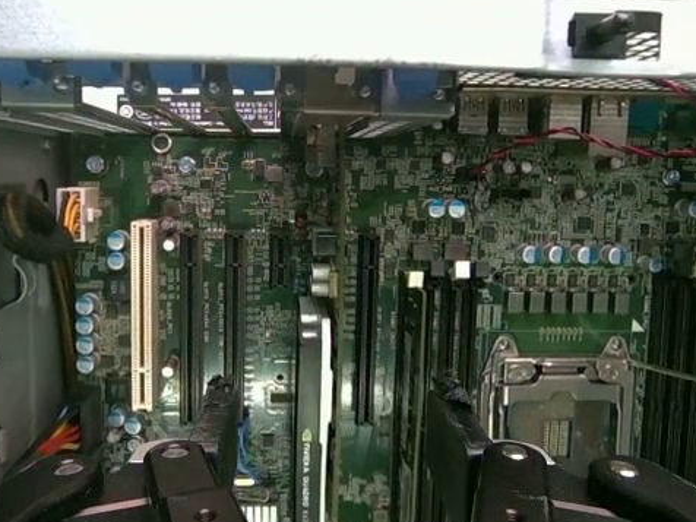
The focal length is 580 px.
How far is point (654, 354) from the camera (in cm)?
27.6
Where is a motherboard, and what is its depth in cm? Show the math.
Location: (445, 249)
Endpoints: (77, 335), (650, 321)
Size in pixels = sqrt((650 - 77)^2 + (335 - 321)^2) = 573 px
True size: about 27.4 cm
Distance = focal length * true size / size in pixels = 580 * 27.4 / 573 = 27.7 cm
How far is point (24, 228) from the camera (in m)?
0.202
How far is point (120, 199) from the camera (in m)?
0.264
